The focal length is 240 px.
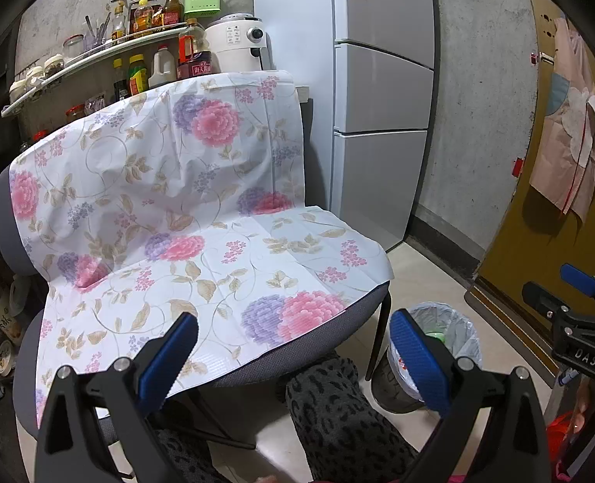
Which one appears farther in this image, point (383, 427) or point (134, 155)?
point (134, 155)

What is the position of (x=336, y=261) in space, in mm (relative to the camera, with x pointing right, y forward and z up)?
(69, 420, -36)

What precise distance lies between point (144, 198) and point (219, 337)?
1.112ft

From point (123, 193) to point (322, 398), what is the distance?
1.702ft

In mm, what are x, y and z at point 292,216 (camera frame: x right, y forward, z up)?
(-11, 558, 59)

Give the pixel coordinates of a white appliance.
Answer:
(236, 42)

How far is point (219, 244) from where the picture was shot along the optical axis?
48.8 cm

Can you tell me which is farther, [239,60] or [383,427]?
[239,60]

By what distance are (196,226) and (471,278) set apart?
1201 mm

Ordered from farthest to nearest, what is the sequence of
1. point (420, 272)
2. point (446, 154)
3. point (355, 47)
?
point (420, 272)
point (446, 154)
point (355, 47)

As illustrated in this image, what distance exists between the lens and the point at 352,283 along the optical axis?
37.7cm

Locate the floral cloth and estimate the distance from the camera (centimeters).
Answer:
[201,228], 54.5 centimeters

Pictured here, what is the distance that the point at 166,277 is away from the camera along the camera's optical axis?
1.303 feet

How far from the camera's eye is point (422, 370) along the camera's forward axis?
7.1cm

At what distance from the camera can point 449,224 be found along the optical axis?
0.99 m

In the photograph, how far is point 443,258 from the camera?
3.508ft

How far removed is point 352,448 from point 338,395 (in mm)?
83

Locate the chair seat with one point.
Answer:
(313, 352)

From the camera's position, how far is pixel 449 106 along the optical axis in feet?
2.44

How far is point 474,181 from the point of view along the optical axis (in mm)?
795
